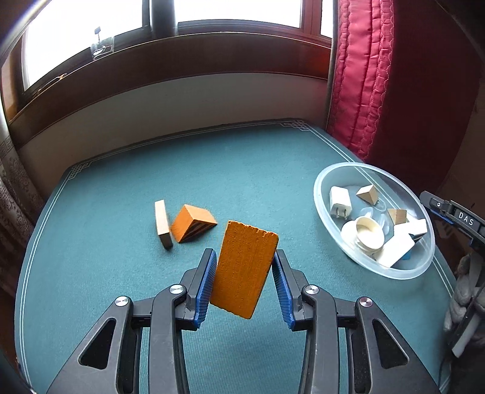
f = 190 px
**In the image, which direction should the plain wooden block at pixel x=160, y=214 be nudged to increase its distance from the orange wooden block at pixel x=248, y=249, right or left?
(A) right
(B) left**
B

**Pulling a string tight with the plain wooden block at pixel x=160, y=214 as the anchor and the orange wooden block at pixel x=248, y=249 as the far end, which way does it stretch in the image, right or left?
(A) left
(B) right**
B

